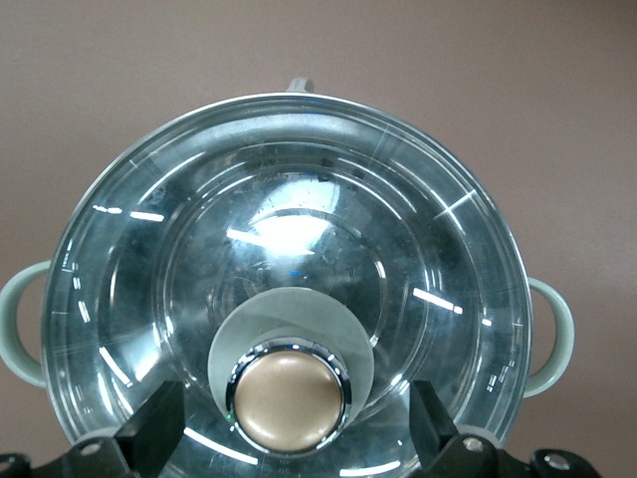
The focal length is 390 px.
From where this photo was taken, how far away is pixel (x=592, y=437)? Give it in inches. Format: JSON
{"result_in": 13.6}

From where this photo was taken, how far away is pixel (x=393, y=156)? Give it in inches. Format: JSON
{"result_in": 7.5}

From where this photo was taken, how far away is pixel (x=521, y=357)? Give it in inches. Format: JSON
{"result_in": 7.7}

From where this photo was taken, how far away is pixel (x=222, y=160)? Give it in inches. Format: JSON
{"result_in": 7.6}

